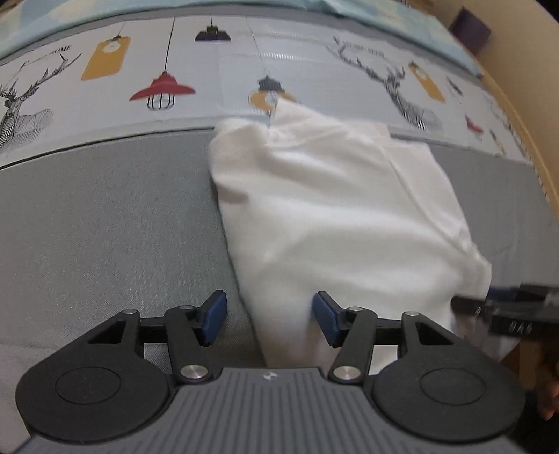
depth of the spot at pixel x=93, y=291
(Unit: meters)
Depth: 0.174 meters.

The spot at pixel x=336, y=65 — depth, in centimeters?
It's roughly 36.2 centimeters from the lens.

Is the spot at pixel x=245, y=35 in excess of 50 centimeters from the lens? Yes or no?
no

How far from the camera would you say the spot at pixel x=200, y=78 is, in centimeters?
About 28.2 centimeters from the camera.

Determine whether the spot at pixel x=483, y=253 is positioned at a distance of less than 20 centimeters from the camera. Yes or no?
no

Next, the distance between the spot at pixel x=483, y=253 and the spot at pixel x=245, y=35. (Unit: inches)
That's roughly 20.3 inches.

